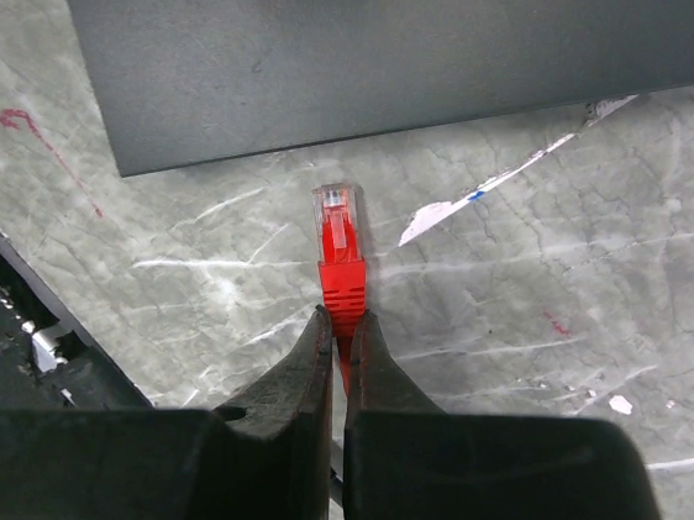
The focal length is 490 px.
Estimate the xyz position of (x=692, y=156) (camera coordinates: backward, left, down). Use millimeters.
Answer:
(-128, -94, -28)

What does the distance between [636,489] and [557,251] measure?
11.9 cm

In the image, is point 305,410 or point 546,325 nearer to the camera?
point 305,410

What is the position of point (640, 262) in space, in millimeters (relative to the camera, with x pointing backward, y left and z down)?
(-138, -85, 1)

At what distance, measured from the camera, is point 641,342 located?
0.476ft

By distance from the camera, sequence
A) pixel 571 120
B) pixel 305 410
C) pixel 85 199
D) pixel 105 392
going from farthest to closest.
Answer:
pixel 105 392 > pixel 85 199 > pixel 571 120 > pixel 305 410

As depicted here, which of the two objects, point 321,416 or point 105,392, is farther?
point 105,392

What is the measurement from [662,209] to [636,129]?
0.024m

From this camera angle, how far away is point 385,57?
10.6 centimetres

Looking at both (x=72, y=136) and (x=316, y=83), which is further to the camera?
(x=72, y=136)

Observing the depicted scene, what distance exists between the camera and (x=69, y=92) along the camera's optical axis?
141mm

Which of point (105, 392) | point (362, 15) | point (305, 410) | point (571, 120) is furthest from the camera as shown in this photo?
point (105, 392)

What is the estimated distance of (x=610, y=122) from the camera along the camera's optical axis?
0.419ft

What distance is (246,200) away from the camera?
145 mm

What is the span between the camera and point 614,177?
132 millimetres

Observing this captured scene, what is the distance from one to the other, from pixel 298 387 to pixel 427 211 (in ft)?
0.234

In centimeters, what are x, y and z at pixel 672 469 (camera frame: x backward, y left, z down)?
(-15.7, -10.9, 7.0)

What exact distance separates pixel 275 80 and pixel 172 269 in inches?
2.88

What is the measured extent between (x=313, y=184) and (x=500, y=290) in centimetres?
6.4

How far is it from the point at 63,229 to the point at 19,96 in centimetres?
4.0

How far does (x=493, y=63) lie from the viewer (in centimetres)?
10.8

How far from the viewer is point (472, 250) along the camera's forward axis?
14.2 cm

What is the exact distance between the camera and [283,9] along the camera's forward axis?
10.5 cm
